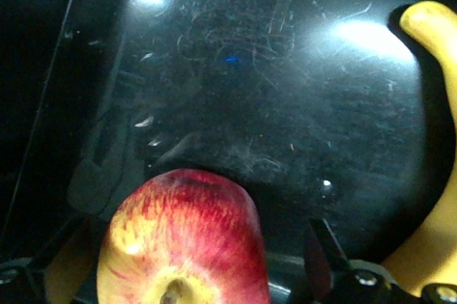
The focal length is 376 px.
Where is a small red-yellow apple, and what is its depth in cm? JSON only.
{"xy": [182, 252], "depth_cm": 12.6}
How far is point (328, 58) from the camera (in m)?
0.18
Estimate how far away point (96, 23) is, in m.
0.18
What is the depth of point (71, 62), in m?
0.19
